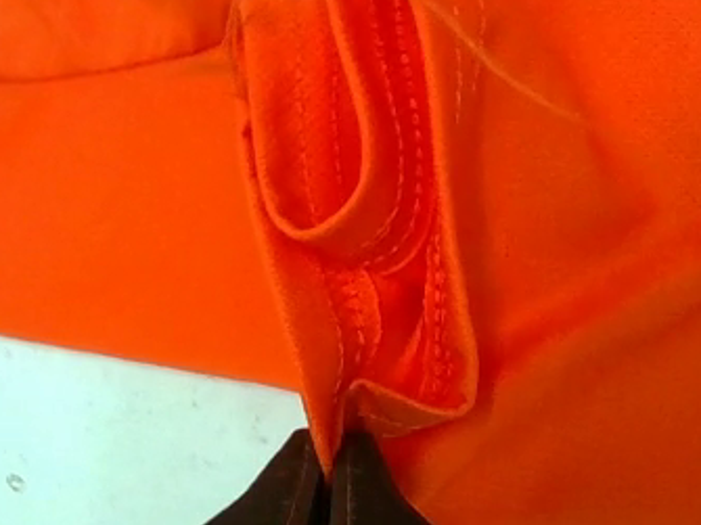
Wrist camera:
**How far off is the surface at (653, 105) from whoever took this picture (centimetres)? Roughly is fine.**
Estimated at 17 cm.

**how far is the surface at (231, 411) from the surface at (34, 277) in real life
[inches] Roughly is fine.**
roughly 3 in

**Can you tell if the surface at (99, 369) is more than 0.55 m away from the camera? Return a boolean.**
False

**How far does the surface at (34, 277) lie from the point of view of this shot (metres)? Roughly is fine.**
Looks like 0.26 m.

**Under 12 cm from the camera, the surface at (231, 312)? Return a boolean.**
False

